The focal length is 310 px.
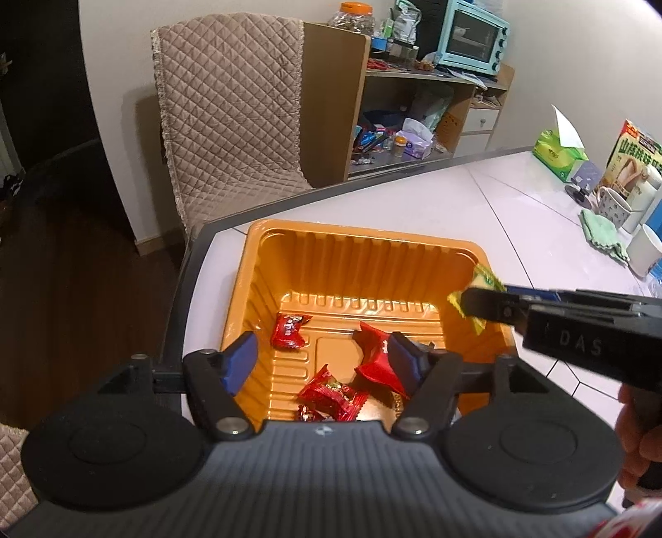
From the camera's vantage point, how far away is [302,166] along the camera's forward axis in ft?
3.862

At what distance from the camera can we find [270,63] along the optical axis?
748 mm

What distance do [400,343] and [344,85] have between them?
882mm

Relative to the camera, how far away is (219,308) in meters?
0.272

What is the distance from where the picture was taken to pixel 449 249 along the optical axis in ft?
0.861

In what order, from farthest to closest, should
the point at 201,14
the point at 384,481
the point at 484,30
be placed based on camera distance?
the point at 484,30, the point at 201,14, the point at 384,481

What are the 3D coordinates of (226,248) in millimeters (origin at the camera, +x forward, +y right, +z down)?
(321, -103, -15)

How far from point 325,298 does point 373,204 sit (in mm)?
170

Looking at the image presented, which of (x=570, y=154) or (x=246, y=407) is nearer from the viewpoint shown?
(x=246, y=407)

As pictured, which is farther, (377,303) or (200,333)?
(377,303)

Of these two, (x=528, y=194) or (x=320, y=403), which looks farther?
(x=528, y=194)

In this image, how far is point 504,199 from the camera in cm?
46.5

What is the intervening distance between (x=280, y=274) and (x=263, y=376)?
3.63 inches

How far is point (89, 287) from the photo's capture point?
42.24 inches

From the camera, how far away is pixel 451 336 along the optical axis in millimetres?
264

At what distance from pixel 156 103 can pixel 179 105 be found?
0.845 feet

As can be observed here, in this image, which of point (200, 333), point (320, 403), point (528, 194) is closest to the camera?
point (320, 403)

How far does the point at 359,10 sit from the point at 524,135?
0.922m

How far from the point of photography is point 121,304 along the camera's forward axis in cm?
105.3

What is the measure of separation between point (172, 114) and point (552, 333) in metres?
0.892

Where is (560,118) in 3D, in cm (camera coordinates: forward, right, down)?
(53.3, 59.3, -35.7)

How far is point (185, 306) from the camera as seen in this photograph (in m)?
0.268

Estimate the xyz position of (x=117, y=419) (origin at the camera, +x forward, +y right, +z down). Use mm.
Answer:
(53, -48, 37)
